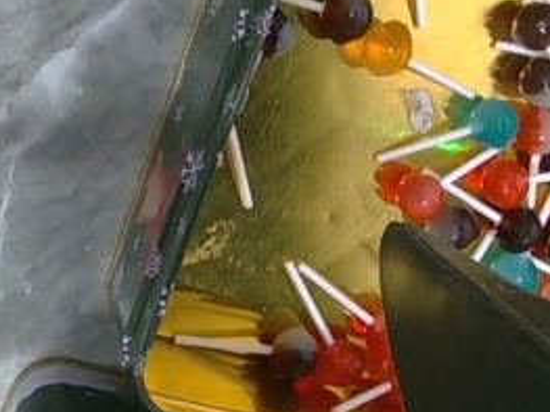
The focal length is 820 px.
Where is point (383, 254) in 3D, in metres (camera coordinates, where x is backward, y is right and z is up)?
(-0.154, 0.019, -0.009)

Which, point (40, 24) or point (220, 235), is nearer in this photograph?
point (40, 24)

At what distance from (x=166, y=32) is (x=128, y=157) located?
37mm

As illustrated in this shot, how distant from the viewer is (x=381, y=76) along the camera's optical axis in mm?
238

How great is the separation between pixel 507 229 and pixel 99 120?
4.94 inches

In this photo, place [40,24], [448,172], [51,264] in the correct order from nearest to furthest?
[40,24] → [51,264] → [448,172]

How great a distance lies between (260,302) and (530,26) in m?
0.11

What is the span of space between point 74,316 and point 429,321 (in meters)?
0.14

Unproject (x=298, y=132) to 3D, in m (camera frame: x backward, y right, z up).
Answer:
(-0.235, 0.006, 0.021)

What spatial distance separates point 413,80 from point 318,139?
32 millimetres

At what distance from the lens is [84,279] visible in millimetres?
234

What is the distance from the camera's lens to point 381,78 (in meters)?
0.24

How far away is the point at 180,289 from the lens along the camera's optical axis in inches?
9.43

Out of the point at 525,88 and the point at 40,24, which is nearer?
the point at 40,24

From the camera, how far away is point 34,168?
22.0cm

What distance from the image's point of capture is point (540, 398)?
3.49 inches

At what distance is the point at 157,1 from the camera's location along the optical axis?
0.22 m

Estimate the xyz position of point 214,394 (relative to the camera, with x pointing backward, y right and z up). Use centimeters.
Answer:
(-22.1, -1.6, -4.9)

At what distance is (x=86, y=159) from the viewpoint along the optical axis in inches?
8.82

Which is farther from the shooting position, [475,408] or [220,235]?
[220,235]

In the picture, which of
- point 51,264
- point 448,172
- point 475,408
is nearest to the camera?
point 475,408

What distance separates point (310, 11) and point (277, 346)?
9.7 centimetres

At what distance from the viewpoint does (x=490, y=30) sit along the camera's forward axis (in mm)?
244
